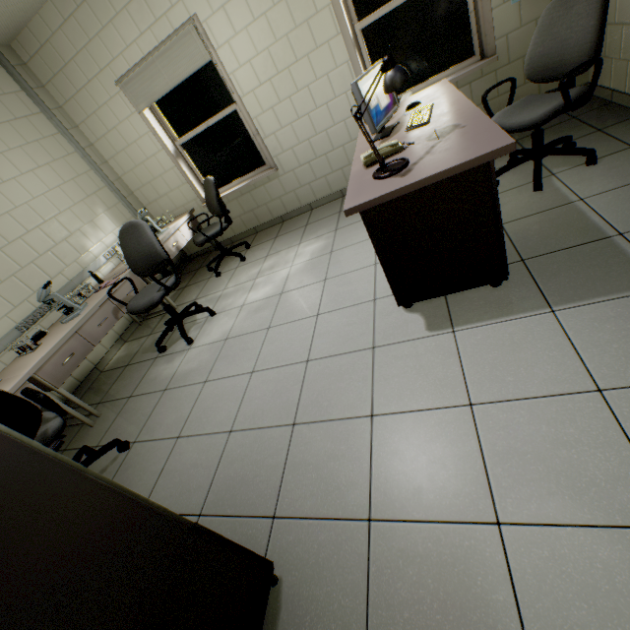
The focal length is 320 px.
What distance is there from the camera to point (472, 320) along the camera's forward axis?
1.89 metres

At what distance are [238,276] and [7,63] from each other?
3628 millimetres

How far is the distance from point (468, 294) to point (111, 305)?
3505 millimetres

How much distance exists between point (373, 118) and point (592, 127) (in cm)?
218

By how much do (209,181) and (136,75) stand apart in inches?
57.5

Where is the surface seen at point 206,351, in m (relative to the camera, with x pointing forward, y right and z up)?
(3.06, -1.06, -0.36)

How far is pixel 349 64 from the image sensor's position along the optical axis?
347 centimetres

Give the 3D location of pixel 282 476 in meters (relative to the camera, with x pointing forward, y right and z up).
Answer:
(1.71, -0.18, -0.88)

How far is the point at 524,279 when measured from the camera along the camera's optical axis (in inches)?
76.2

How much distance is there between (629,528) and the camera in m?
1.01

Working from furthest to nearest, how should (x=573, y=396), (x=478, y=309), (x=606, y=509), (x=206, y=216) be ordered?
(x=206, y=216)
(x=478, y=309)
(x=573, y=396)
(x=606, y=509)

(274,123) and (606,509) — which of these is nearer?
(606,509)

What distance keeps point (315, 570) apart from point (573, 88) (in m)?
3.47

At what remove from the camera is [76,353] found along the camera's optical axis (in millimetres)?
3020

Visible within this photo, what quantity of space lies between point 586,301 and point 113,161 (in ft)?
18.9

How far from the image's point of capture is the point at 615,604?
0.92 m

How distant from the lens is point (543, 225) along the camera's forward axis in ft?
7.19

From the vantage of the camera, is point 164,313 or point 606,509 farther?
point 164,313

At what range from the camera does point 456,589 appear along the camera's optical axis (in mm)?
1093

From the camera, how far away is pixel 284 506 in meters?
1.59

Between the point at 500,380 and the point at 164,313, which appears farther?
the point at 164,313

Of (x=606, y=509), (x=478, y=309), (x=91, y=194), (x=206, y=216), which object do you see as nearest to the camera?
(x=606, y=509)

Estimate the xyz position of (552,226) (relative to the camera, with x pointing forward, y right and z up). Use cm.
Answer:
(214, 162, 60)
